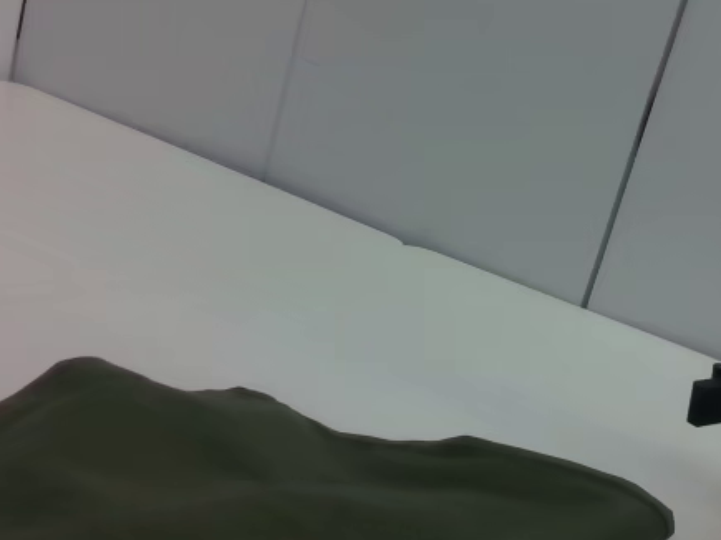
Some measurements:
The camera is separated from the spot at pixel (390,514) by 42.8 centimetres.
Weighing the spot at pixel (695,345) against the spot at pixel (171,154) for camera distance, the nearer is the spot at pixel (695,345).
Of the spot at pixel (310,106) and the spot at pixel (461,335), the one with the larger depth is the spot at pixel (310,106).
